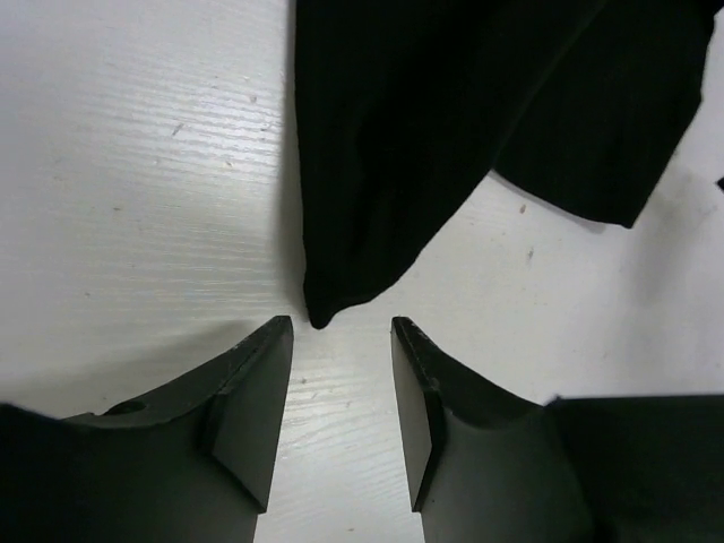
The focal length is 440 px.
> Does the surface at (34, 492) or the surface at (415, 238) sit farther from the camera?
the surface at (415, 238)
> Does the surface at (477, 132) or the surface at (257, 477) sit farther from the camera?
the surface at (477, 132)
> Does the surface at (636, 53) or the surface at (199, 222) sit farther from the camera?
the surface at (636, 53)
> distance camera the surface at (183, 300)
roughly 14.7 centimeters
